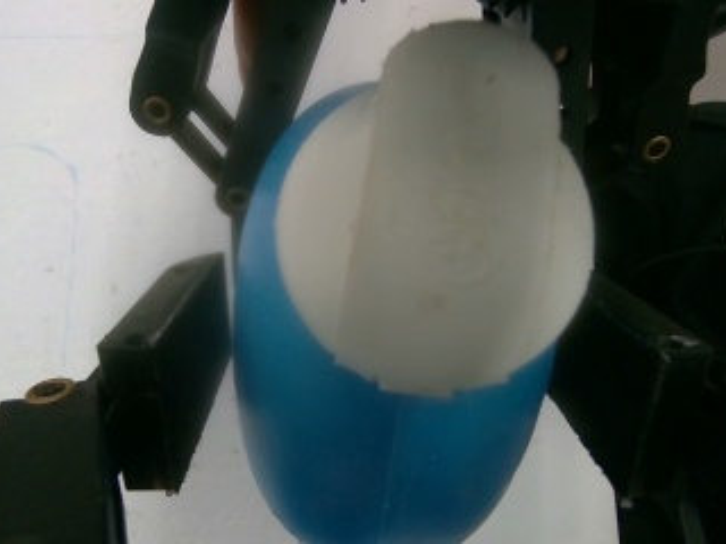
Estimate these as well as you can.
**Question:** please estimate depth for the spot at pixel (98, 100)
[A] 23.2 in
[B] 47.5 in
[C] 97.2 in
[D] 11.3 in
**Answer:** D

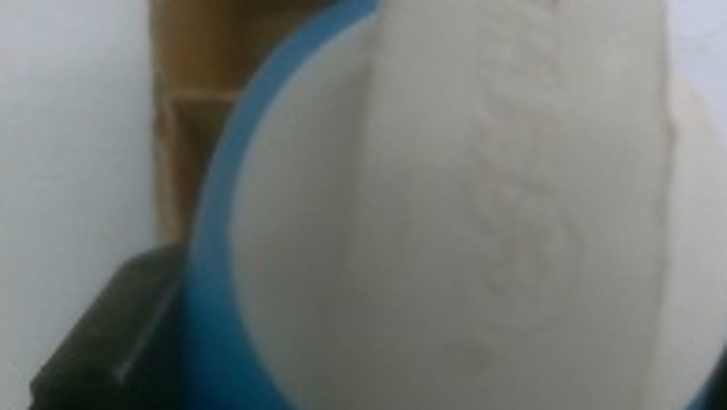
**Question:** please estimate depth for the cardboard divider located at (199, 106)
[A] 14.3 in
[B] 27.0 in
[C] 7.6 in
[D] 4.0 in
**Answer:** C

